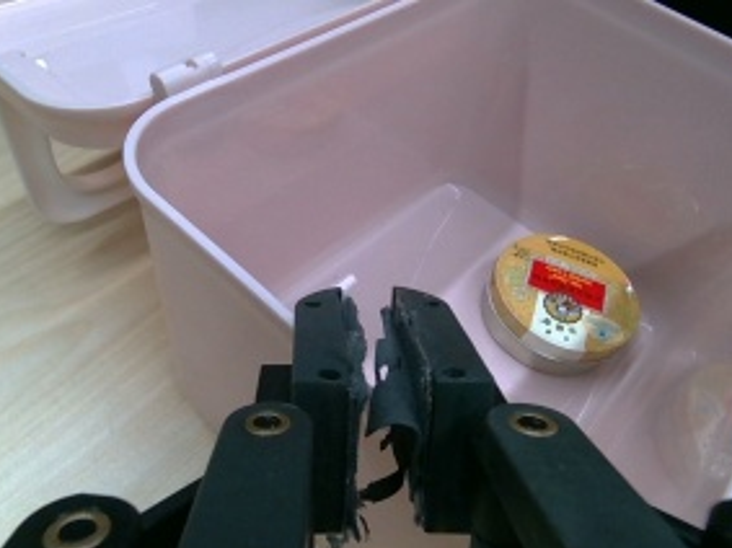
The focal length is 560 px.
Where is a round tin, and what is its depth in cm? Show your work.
Pixel: (559, 303)
Edge pixels: (491, 272), (628, 340)
Size in the image = √((628 - 491)² + (340 - 272)²) = 153 px
True size ≈ 6.8 cm
Distance from the camera = focal length · true size / size in the image = 560 · 6.8 / 153 = 24.9 cm
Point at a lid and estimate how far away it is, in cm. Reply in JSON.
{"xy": [76, 52], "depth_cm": 23.6}
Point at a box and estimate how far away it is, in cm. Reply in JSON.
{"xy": [466, 122], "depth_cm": 29.1}
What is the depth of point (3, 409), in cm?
22.7
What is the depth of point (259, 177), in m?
0.203
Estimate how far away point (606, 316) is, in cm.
25.8
